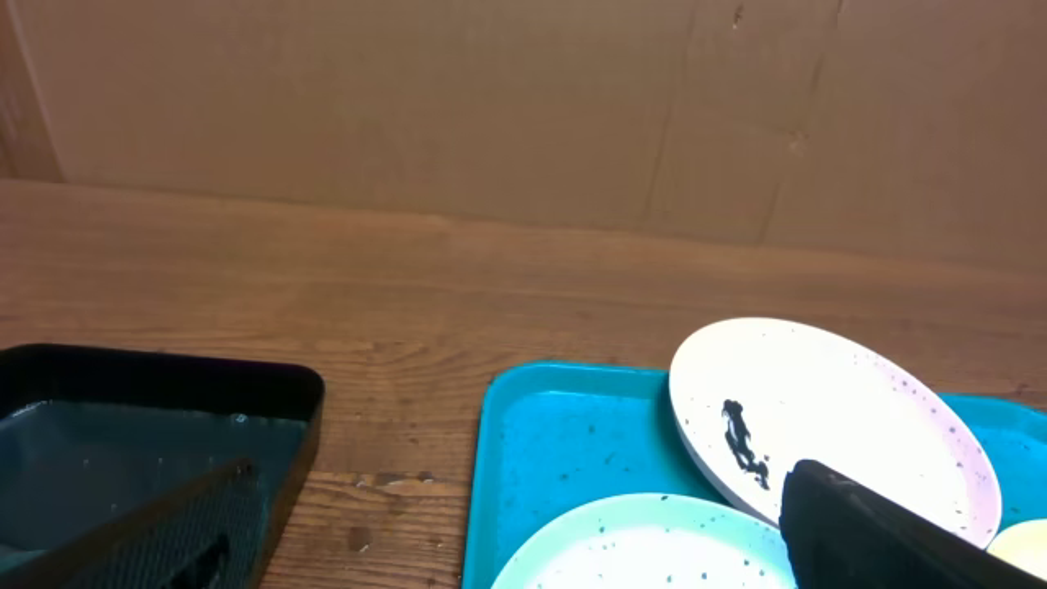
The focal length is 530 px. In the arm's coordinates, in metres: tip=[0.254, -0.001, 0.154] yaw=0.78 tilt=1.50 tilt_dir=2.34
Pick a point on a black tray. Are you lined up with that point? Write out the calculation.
Black tray: at (133, 432)
Where the gripper would land if it went straight down: below the image
Error right in the image ≈ -0.202 m
Error up in the image ≈ 0.150 m
Image right, in the arm's axes = (cos(yaw), sin(yaw)) = (cos(0.78), sin(0.78)) = (0.711, 0.703)
Image up, in the arm's axes = (-sin(yaw), cos(yaw)) = (-0.703, 0.711)
Move = error right · image right + error up · image up = -0.202 · (0.711, 0.703) + 0.150 · (-0.703, 0.711) = (-0.249, -0.035) m
Goal = tip + move = (0.254, -0.001) + (-0.249, -0.035) = (0.005, -0.036) m
Distance to move = √((-0.249)² + (-0.035)²) = 0.251 m
Lined up (within 0.02 m)? 0.251 ≥ 0.02, so no
